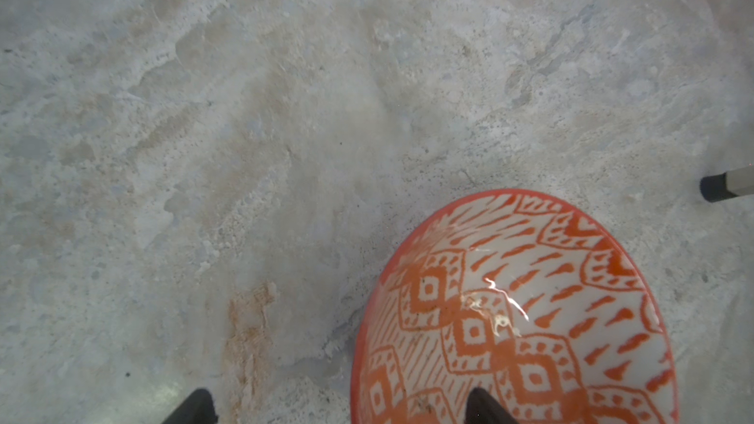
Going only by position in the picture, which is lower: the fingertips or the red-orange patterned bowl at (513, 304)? the fingertips
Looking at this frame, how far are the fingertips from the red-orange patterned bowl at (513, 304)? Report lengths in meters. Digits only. 0.10
